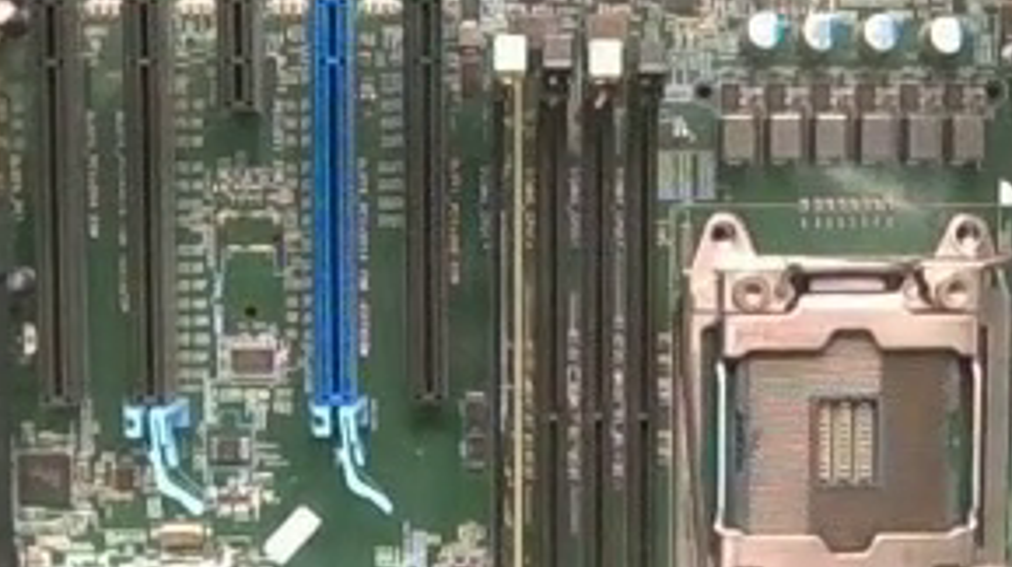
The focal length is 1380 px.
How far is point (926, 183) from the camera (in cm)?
31.6
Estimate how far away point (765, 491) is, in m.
0.316
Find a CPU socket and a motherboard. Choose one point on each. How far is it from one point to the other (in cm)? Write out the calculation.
CPU socket: pixel (845, 404), depth: about 31.6 cm
Motherboard: pixel (541, 215), depth: about 31.2 cm
Difference in the image plane: about 8.2 cm
Depth difference = 31.6 - 31.2 = 0.4 cm
Straight-line distance = sqrt(difference in the image plane^2 + depth difference^2) = sqrt(8.2^2 + 0.4^2) = 8.2 cm
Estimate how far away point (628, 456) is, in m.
0.315
